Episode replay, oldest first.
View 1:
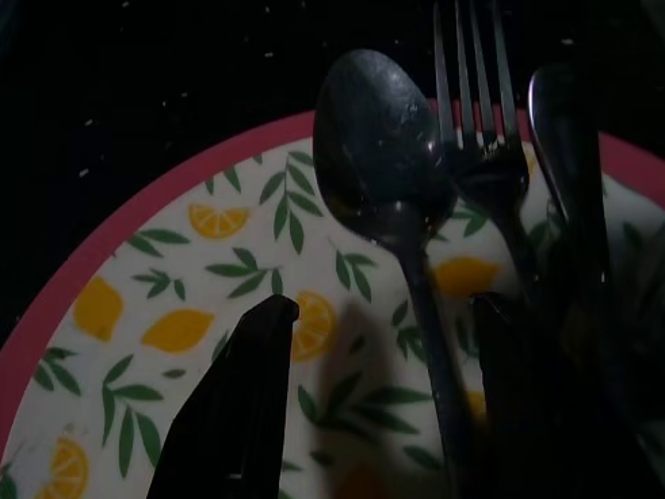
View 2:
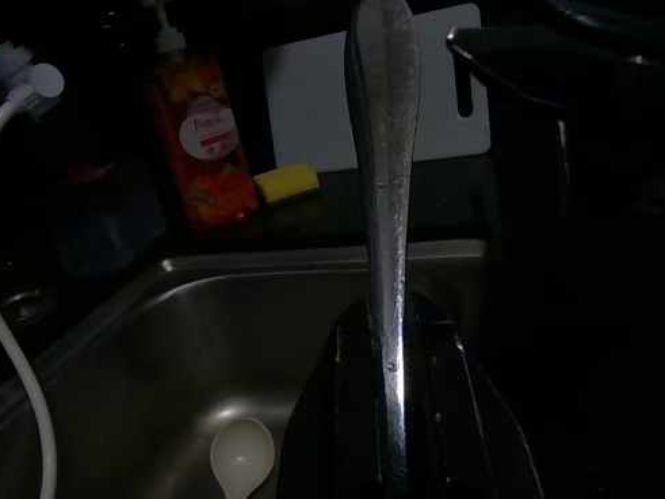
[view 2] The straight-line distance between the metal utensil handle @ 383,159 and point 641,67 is 73 mm.
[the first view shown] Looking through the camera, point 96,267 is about 164 mm away.
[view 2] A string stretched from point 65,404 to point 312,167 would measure 448 mm.
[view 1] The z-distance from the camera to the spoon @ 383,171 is 154 mm.
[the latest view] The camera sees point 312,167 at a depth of 787 mm.
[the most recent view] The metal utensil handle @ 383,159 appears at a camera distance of 106 mm.
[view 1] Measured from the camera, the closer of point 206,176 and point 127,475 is point 127,475.
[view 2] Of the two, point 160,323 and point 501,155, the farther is point 501,155.
